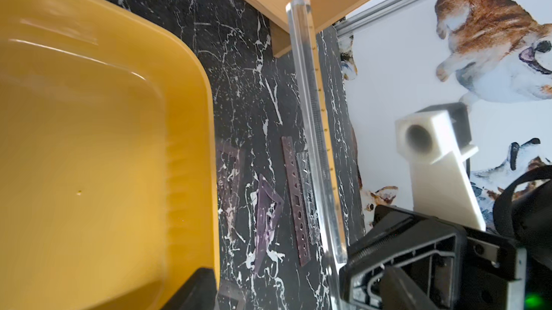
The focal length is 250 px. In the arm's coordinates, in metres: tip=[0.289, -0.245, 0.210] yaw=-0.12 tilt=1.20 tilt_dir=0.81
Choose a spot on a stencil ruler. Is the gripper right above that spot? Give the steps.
Stencil ruler: at (295, 203)
Where the gripper would land: (86, 262)
Error right in the picture: about 0.281 m
Error up in the picture: about 0.075 m
Picture right, in the arm's axes = (cos(yaw), sin(yaw)) = (cos(-0.12), sin(-0.12)) = (0.993, -0.120)
Picture up, in the arm's axes = (-sin(yaw), cos(yaw)) = (0.120, 0.993)
Move = error right * picture right + error up * picture up = 0.281 * (0.993, -0.120) + 0.075 * (0.120, 0.993) = (0.288, 0.041) m
Target = tip + move = (0.289, -0.245) + (0.288, 0.041) = (0.577, -0.204) m
Distance to move = sqrt(0.288^2 + 0.041^2) = 0.291 m
Lined up (within 0.02 m)? 0.291 >= 0.02, so no
